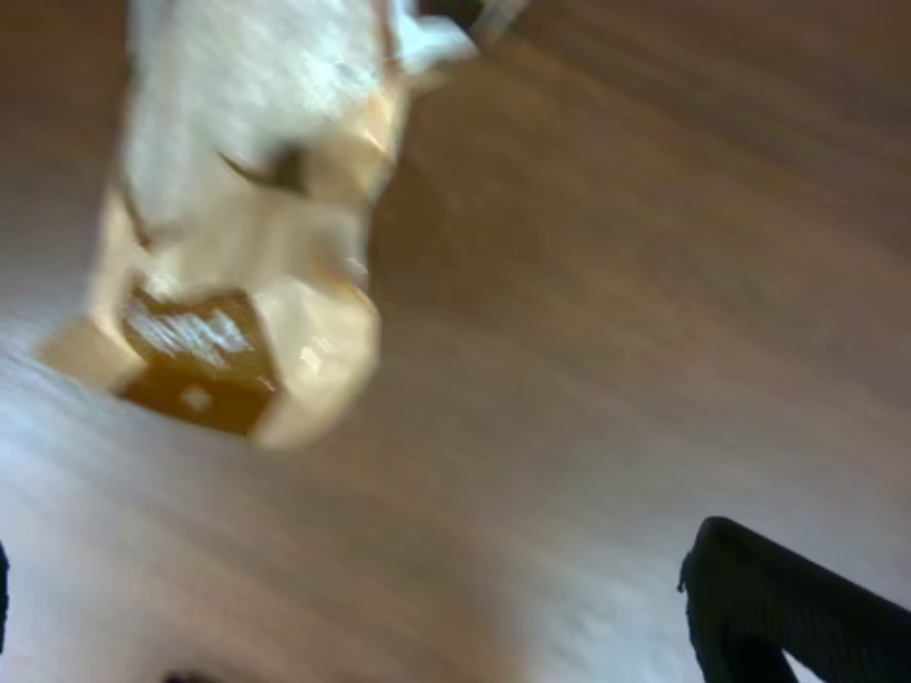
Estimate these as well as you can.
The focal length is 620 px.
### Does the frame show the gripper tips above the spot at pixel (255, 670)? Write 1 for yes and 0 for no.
1

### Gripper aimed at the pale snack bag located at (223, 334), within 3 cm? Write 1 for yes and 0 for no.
0

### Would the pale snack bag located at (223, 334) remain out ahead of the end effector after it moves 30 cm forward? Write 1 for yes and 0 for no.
0

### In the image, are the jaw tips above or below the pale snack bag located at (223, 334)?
below

